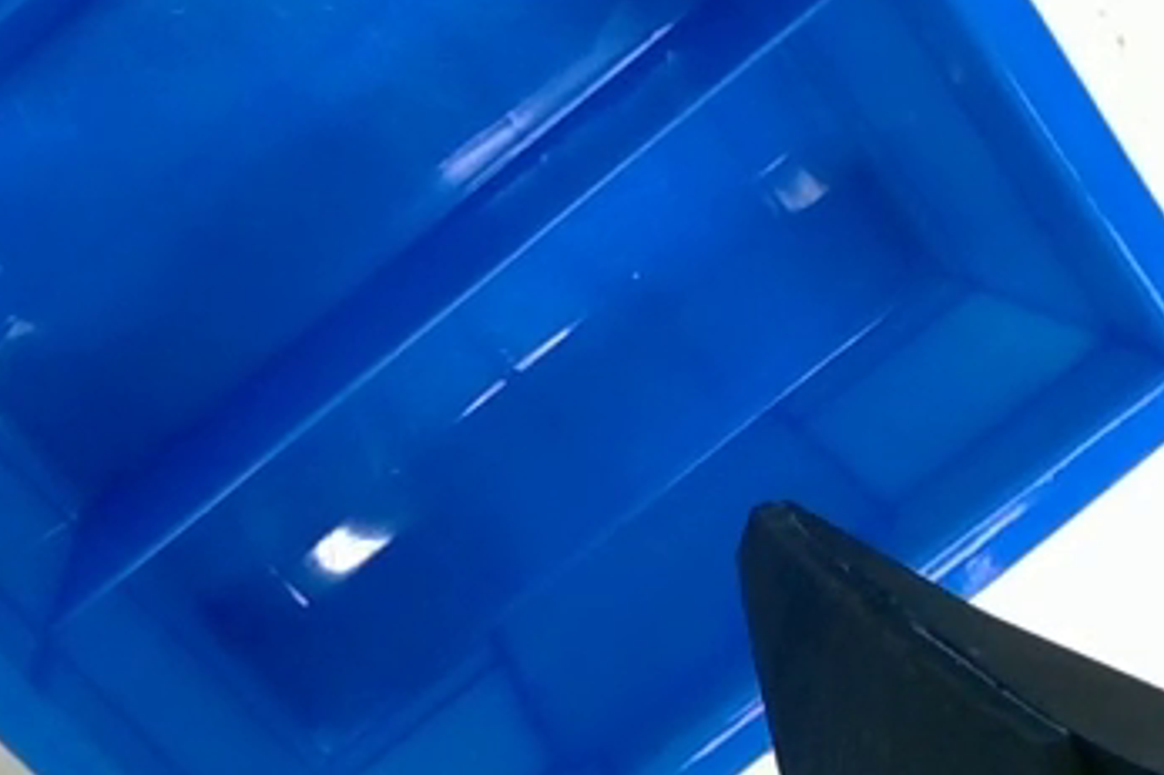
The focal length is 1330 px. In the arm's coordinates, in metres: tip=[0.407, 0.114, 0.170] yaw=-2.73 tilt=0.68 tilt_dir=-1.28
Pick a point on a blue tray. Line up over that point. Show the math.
Blue tray: pixel (327, 85)
Where the gripper would land: (329, 368)
Offset right in the image ≈ 0.002 m
Offset up in the image ≈ 0.050 m
Image right, in the arm's axes = (cos(yaw), sin(yaw)) = (cos(-2.73), sin(-2.73)) = (-0.916, -0.400)
Image up, in the arm's axes = (-sin(yaw), cos(yaw)) = (0.400, -0.916)
Move = offset right · image right + offset up · image up = 0.002 · (-0.916, -0.400) + 0.050 · (0.400, -0.916) = (0.018, -0.047) m
New position = tip + move = (0.407, 0.114) + (0.018, -0.047) = (0.425, 0.067) m
Length of the move = √(0.018² + (-0.047)²) = 0.050 m
Already lined up (within 0.02 m)? 0.050 ≥ 0.02, so no
